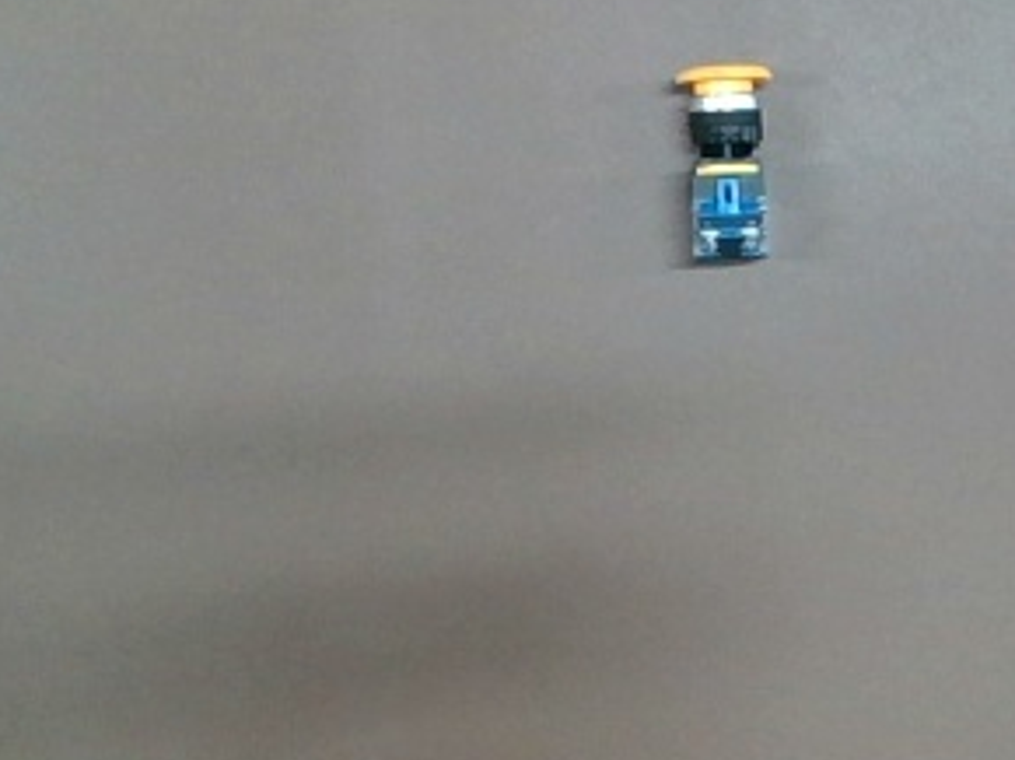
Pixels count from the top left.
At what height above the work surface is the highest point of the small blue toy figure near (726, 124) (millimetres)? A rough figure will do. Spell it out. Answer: thirty-five millimetres
